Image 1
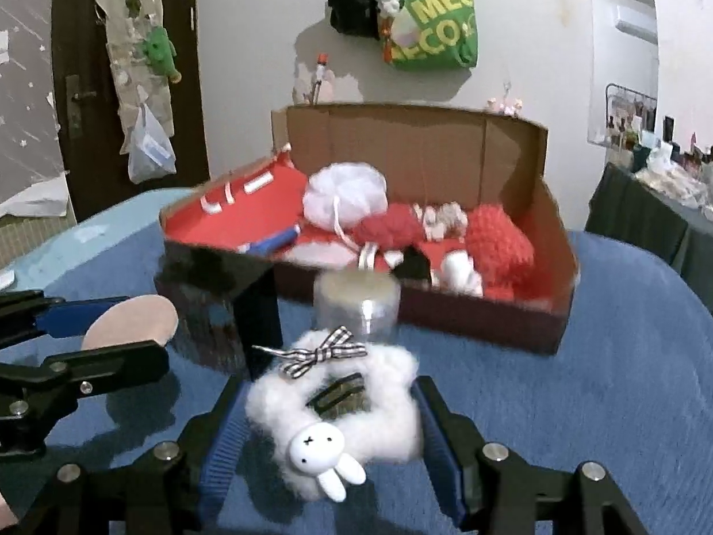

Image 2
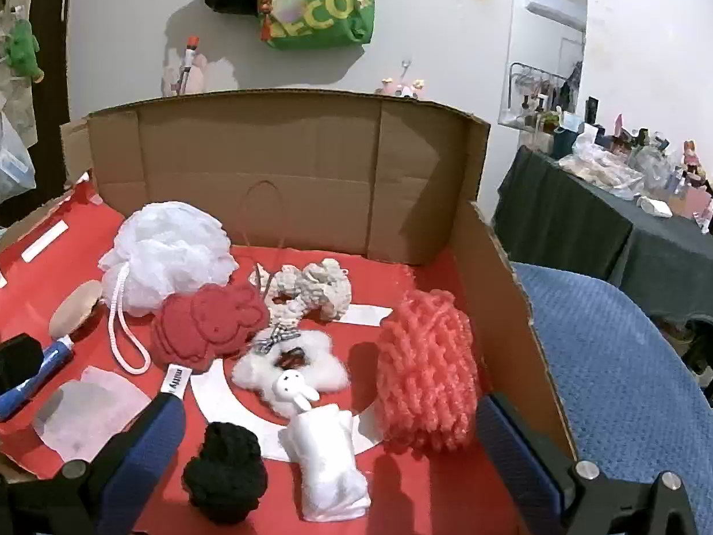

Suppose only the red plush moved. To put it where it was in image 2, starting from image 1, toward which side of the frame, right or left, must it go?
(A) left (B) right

A

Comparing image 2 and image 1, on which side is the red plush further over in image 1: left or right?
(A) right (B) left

A

